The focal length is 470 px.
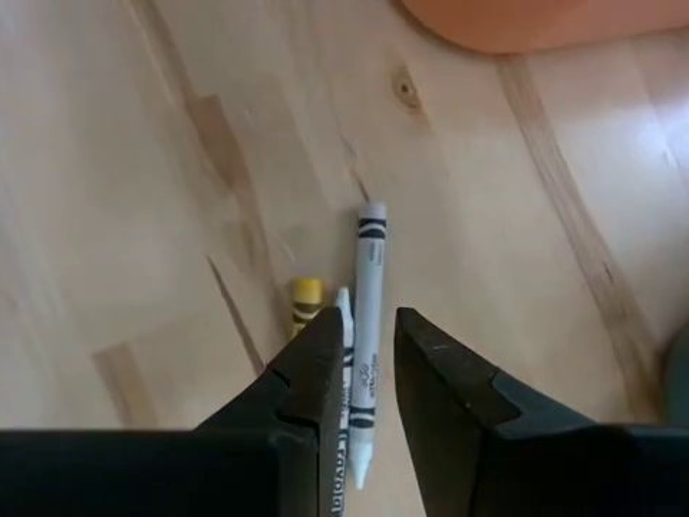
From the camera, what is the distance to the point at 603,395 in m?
0.171

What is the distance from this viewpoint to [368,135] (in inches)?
6.26

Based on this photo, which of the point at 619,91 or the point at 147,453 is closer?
the point at 147,453

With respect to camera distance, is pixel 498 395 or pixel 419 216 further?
pixel 419 216

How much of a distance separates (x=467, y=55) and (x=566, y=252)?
79 millimetres

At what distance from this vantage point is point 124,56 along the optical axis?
146 mm

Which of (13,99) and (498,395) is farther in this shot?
(13,99)

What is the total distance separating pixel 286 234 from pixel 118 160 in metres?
0.058

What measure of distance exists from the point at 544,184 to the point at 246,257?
4.31 inches

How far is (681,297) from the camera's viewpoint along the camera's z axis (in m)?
0.178

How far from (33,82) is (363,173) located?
0.353 feet

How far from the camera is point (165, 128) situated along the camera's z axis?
14.7cm

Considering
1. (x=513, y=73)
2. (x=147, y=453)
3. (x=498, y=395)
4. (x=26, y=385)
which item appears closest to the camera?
(x=147, y=453)

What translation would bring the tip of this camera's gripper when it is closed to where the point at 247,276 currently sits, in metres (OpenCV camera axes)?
(-0.039, -0.012, 0.041)

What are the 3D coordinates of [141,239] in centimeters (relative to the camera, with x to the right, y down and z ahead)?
(-6.4, -0.6, 14.5)

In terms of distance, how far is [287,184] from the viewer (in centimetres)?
15.4

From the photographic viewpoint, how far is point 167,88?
14.8 centimetres

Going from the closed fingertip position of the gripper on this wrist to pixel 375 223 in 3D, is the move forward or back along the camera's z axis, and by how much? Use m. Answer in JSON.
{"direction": "forward", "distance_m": 0.041}

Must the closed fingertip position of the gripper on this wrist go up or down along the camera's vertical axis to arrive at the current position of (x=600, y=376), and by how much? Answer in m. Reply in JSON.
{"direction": "down", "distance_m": 0.025}

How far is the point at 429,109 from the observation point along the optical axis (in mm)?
163

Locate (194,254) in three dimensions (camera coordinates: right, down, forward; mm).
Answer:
(-48, -1, 147)

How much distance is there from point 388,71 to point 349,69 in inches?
0.54

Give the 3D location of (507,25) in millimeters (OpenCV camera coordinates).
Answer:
(48, -69, 137)

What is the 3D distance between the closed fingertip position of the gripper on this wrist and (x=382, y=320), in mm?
48

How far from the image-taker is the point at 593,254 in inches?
6.79

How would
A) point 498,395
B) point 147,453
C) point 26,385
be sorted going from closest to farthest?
point 147,453, point 498,395, point 26,385

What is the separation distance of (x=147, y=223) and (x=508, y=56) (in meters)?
0.139
